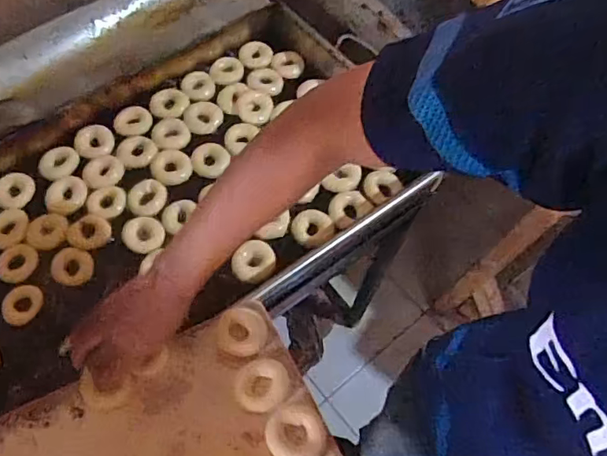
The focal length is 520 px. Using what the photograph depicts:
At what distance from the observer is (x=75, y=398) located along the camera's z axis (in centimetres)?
62.8

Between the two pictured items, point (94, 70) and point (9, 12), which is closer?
point (9, 12)

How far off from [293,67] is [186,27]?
0.746 feet

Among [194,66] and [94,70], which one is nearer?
[94,70]

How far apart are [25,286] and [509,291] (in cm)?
117.5

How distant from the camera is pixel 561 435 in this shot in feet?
1.34

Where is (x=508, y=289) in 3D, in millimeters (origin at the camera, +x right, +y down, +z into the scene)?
(502, 149, 1455)

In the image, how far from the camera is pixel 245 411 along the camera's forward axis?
61.3 centimetres

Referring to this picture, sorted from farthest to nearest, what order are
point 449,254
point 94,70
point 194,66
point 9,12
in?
point 449,254 > point 194,66 > point 94,70 > point 9,12

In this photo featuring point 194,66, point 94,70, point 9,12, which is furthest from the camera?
point 194,66

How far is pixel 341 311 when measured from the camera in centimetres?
164.6

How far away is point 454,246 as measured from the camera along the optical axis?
164.5 centimetres

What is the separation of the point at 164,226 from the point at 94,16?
424 millimetres

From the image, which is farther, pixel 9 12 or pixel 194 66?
pixel 194 66

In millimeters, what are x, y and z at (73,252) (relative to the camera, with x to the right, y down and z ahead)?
(-378, 40, 796)

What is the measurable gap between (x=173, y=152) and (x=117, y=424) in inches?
18.97

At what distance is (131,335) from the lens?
0.58 metres

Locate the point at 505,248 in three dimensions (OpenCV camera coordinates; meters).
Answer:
(0.447, 0.041, 1.312)

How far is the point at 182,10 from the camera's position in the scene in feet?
3.19

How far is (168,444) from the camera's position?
1.945ft

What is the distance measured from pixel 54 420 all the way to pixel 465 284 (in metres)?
1.15

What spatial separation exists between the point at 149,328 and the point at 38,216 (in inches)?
15.03

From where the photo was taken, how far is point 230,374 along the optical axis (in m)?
0.64
